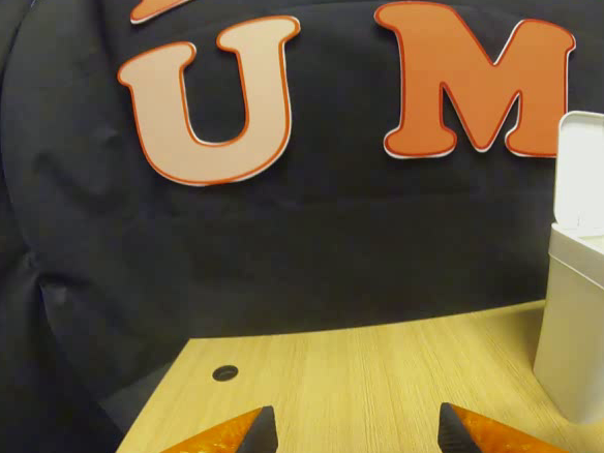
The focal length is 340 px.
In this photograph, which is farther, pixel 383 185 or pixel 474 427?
pixel 383 185

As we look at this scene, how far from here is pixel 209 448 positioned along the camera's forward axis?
0.315 feet

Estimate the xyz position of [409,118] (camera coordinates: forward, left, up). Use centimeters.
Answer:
(42.4, -14.2, 17.6)

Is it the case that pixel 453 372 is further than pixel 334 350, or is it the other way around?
pixel 334 350

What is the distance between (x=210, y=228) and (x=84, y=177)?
0.869 feet

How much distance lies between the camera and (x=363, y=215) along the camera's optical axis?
1.605ft

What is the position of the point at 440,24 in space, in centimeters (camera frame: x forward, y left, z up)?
(36.5, -17.7, 34.2)

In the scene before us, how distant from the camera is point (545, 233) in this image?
47.4cm

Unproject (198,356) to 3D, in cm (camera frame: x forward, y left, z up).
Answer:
(53.7, 19.6, -25.6)

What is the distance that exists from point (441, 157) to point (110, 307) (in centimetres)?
65.4

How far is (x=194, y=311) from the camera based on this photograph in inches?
22.51

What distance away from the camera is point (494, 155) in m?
0.436

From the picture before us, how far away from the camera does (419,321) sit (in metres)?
0.553

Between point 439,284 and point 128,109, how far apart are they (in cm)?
62.9

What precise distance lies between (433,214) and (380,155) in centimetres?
13.4

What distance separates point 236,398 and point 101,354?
0.395 m

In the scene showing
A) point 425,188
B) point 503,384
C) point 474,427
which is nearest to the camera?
point 474,427

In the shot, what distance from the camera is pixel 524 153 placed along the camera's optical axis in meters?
0.424

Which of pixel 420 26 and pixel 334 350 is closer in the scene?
pixel 420 26

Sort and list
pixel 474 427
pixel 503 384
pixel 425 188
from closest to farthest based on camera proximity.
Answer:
1. pixel 474 427
2. pixel 503 384
3. pixel 425 188

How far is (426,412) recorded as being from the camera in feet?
1.072

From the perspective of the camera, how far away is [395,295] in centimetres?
53.6

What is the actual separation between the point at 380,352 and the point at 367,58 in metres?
0.504
